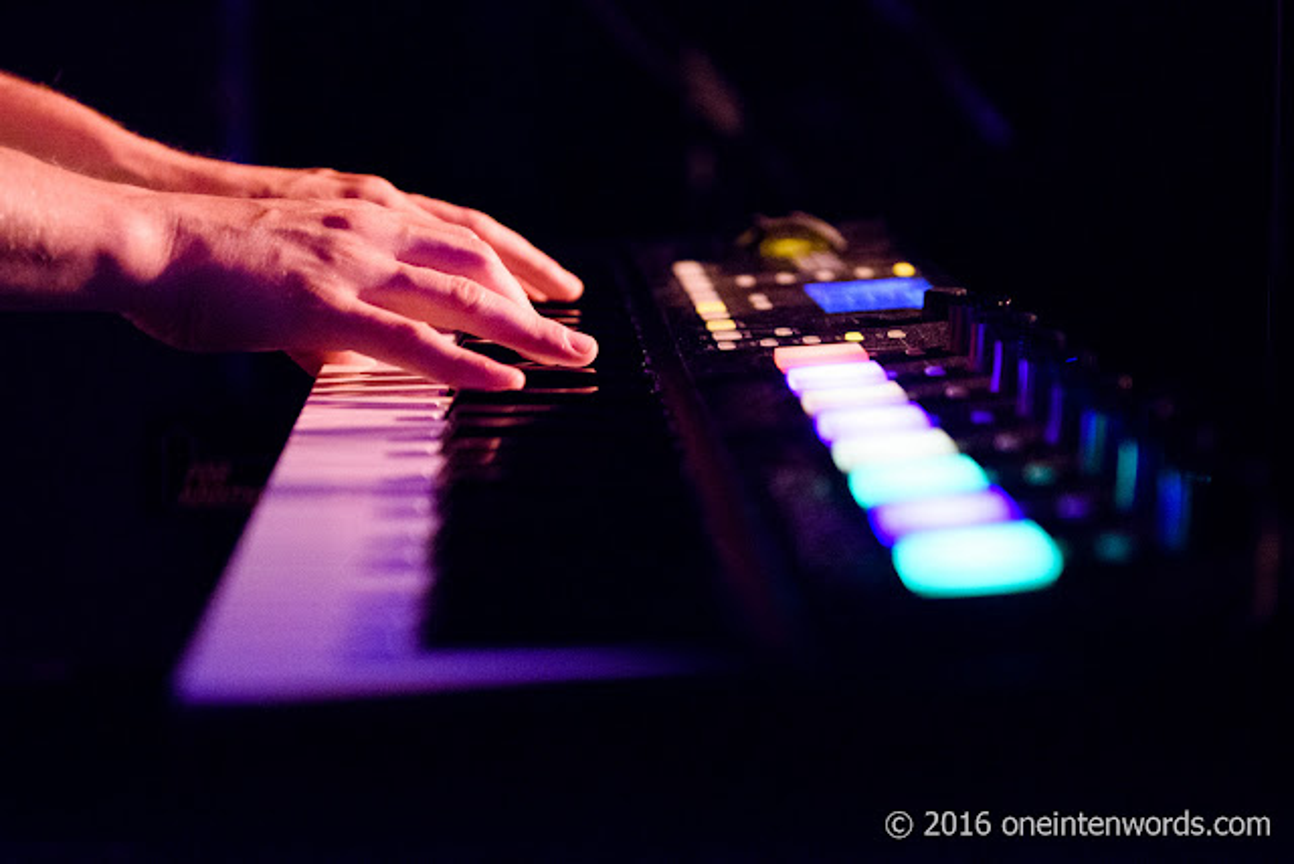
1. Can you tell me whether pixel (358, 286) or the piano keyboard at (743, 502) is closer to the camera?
the piano keyboard at (743, 502)
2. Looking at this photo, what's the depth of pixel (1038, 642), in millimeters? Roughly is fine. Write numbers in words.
four hundred sixty millimetres
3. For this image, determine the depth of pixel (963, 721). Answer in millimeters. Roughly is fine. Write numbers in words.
four hundred sixty-four millimetres
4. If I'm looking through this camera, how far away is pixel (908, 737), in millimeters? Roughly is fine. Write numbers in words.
four hundred sixty-four millimetres
